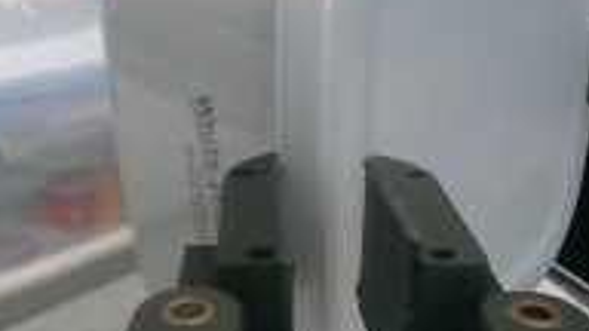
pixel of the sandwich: Can't see any sandwich.
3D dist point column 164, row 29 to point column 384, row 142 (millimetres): 53
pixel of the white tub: column 424, row 90
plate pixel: No plate in view.
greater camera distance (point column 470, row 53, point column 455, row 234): point column 470, row 53
